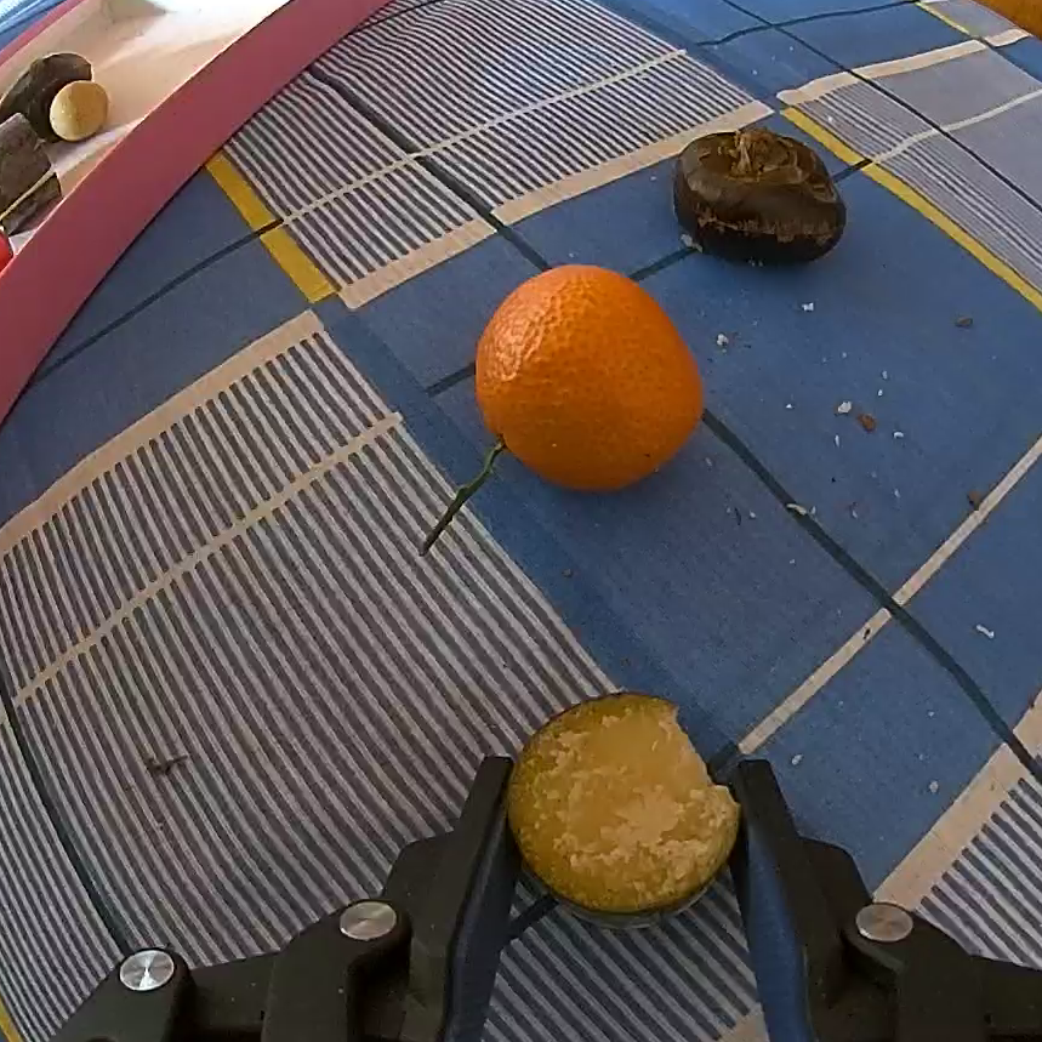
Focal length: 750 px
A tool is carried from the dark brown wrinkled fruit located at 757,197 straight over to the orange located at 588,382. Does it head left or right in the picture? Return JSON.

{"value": "left"}

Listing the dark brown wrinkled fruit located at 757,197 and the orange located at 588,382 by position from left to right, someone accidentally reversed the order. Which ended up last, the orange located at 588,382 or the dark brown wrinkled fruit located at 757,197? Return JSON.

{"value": "the orange"}

